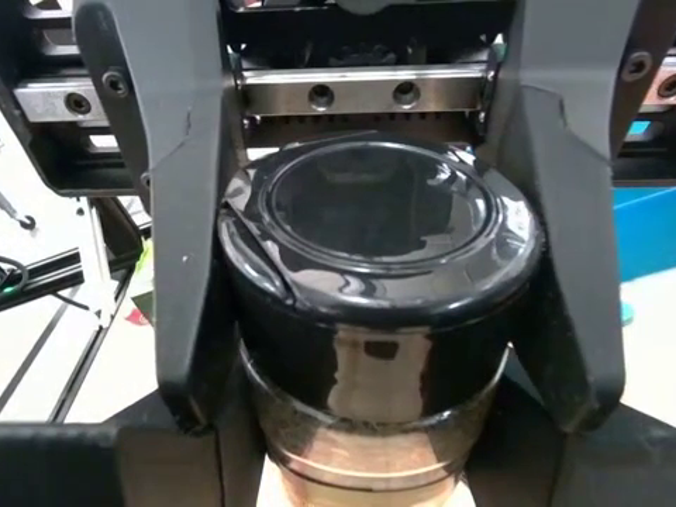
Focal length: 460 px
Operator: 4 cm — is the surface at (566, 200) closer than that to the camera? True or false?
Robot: False
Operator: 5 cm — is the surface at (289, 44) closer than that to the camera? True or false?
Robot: False
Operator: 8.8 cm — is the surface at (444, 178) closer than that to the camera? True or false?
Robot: True
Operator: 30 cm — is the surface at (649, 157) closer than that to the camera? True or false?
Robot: True
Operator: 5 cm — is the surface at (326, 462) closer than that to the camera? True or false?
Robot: False
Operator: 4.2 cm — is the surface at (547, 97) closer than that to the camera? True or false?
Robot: False
